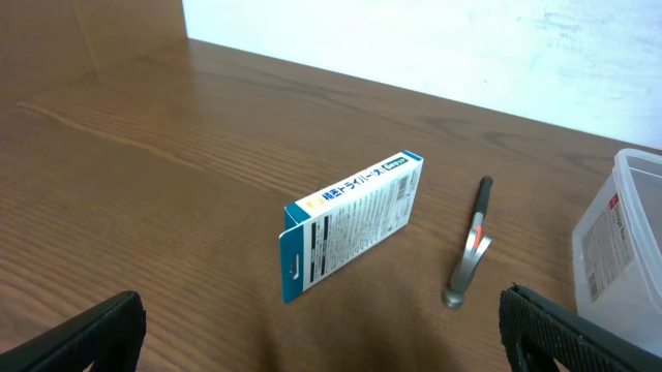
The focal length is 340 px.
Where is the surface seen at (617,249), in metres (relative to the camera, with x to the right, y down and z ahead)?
(0.203, 0.045, 0.237)

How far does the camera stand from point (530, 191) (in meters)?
0.402

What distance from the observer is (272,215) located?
1.090 ft

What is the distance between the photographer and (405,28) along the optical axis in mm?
544

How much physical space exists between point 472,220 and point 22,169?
0.468 meters

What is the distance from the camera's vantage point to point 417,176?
0.977 ft

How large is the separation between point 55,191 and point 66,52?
280 mm

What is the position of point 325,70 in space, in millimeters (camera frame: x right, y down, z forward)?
(-14, -218, 629)

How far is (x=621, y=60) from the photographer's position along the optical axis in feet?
1.526

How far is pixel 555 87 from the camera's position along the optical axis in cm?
51.5

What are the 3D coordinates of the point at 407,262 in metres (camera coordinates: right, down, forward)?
(0.067, 0.069, 0.303)

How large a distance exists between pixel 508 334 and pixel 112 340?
10.0cm

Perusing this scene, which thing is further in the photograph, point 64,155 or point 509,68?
point 509,68

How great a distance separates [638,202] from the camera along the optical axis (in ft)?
0.766

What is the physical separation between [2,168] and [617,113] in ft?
2.616

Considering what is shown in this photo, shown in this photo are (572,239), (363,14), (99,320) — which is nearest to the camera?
(99,320)

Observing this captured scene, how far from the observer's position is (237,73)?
58.2 centimetres

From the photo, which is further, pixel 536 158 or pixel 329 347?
pixel 536 158

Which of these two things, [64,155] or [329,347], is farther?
[64,155]

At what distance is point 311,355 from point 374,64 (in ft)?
1.650

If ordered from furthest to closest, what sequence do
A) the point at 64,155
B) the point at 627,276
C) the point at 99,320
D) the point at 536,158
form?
the point at 536,158 → the point at 64,155 → the point at 627,276 → the point at 99,320

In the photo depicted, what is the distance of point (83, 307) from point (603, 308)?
376mm

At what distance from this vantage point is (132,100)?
478 mm
